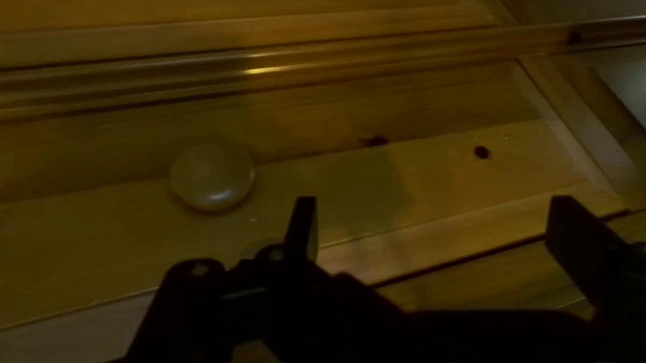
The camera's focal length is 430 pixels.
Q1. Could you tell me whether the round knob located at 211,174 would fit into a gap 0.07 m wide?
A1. Yes.

